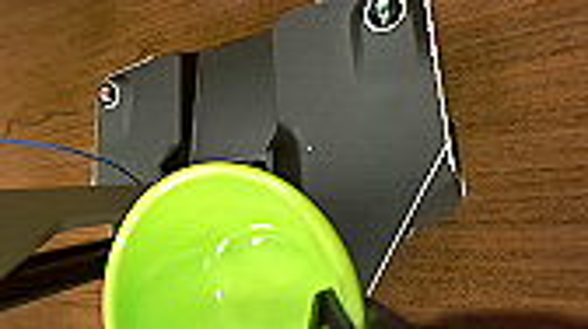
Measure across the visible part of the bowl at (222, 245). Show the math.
True size ≈ 10.5 cm
Edges: (113, 245), (344, 245)
Size in pixels = 344 − 113 = 231 px
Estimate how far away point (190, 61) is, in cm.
60.5
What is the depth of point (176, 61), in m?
0.586
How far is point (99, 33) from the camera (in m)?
1.001
